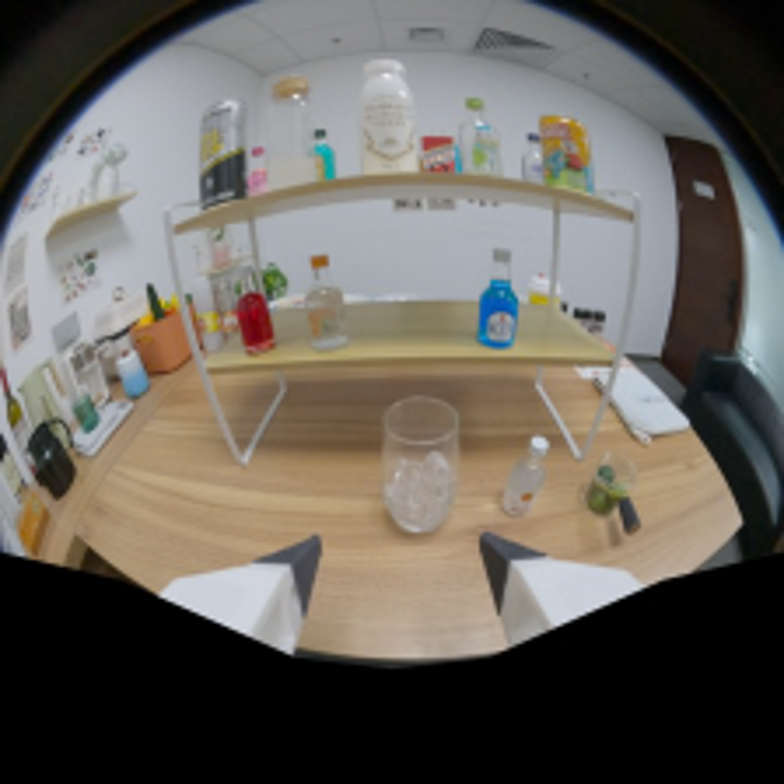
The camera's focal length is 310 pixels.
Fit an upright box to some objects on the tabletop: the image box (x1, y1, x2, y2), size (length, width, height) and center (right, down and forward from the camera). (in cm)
small clear bottle: [504, 438, 550, 518]; [3.2, 2.2, 10.0]; [13.6, 9.5, 28.1] cm
glass cup with ice: [382, 396, 458, 532]; [6.6, 6.3, 13.5]; [2.7, 8.1, 27.9] cm

